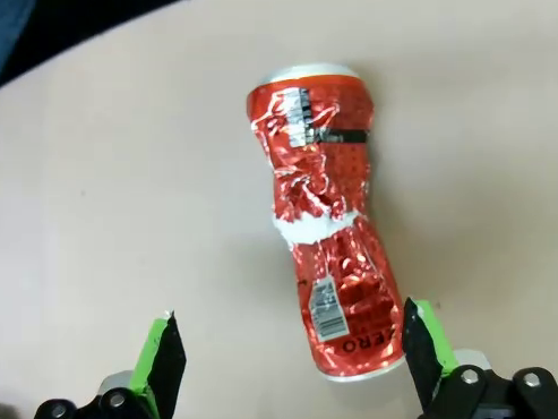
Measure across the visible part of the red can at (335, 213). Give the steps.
True size ≈ 12.2 cm
Endpoints: (299, 66), (376, 374)
Size in the image = sqrt((376 - 299)^2 + (374 - 66)^2) = 317 px
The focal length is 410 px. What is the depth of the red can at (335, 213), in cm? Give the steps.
Distance from the camera = focal length * true size / size in the image = 410 * 12.2 / 317 = 15.8 cm
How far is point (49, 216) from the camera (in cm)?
25.4
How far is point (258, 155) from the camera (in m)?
0.202
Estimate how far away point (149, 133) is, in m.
0.219
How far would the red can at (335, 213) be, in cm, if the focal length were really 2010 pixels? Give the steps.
Distance from the camera = focal length * true size / size in the image = 2010 * 12.2 / 317 = 77.4 cm
